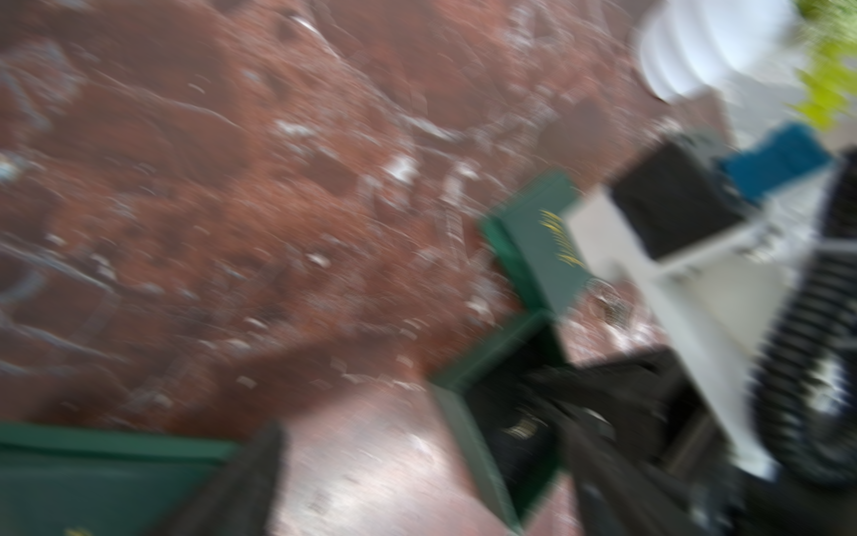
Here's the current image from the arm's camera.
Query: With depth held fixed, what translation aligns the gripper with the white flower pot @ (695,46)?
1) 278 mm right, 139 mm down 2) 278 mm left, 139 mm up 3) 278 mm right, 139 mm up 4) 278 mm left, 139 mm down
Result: 3
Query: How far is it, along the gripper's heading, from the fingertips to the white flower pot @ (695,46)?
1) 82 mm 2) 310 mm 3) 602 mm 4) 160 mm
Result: 2
